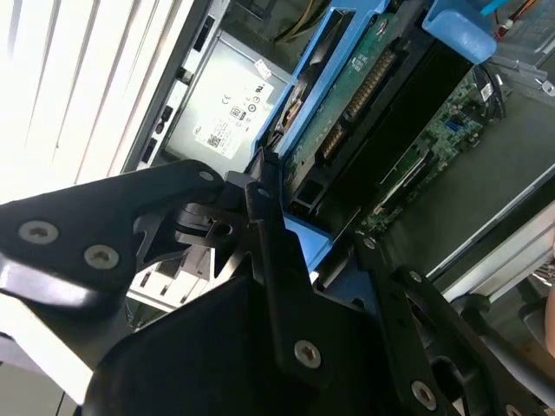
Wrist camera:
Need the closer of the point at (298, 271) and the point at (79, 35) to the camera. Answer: The point at (298, 271)
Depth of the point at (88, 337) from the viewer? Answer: 62 mm
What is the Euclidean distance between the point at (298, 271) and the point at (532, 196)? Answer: 338 mm
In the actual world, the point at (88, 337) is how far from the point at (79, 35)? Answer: 469 mm
